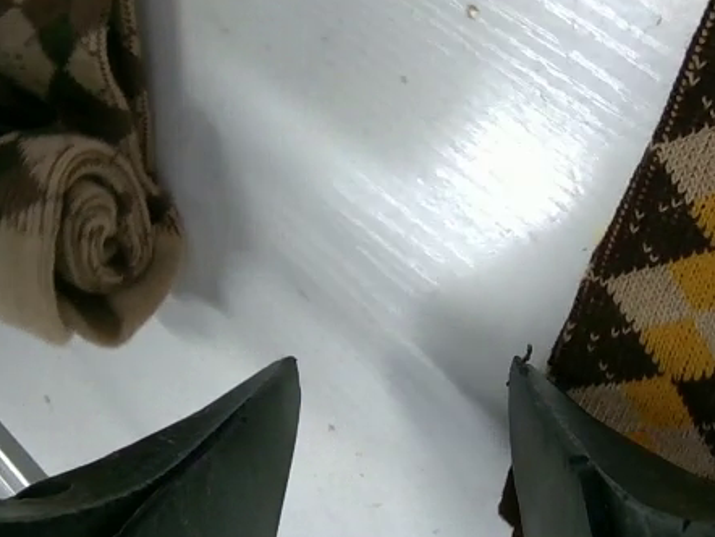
### camera to the spot at <13, 308> longer than camera to the spot at <586, 521>? True or false?
true

### Is the spot at <99, 532> or the spot at <101, 26> the nearer one? Tell me briefly.
The spot at <99, 532> is nearer.

### I'd like to know the distance between the spot at <309, 443> and the spot at <101, 26>. Tell me briefly.
That's roughly 14cm.

### Estimate depth: the spot at <309, 443>. Tell me briefly.
Roughly 21cm from the viewpoint.

